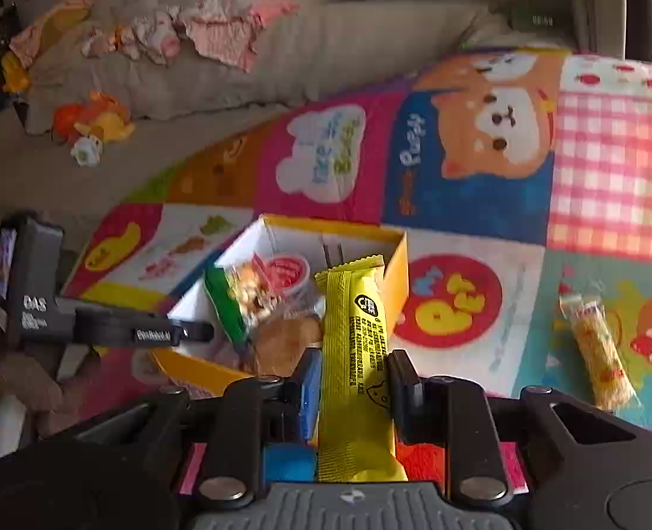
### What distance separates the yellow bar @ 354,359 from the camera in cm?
12.6

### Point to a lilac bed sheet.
not visible

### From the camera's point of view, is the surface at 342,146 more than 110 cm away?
no

